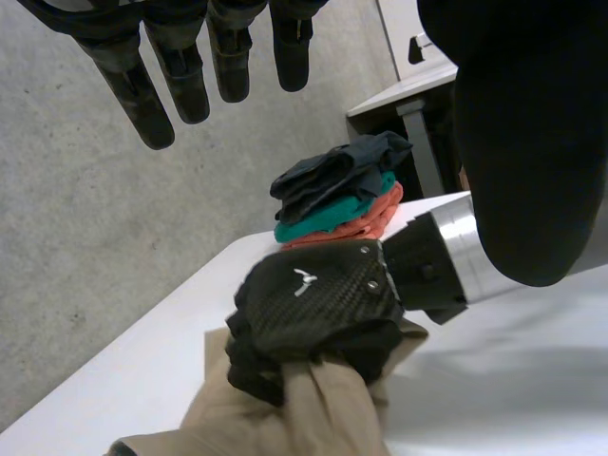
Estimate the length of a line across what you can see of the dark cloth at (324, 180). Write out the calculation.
True span ~ 26.1 cm
Edges: (275, 197), (409, 153)
Span in pixels = sqrt((409 - 275)**2 + (197 - 153)**2) = 141 px
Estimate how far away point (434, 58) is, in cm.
206.8
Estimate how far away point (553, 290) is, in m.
0.375
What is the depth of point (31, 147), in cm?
61.7
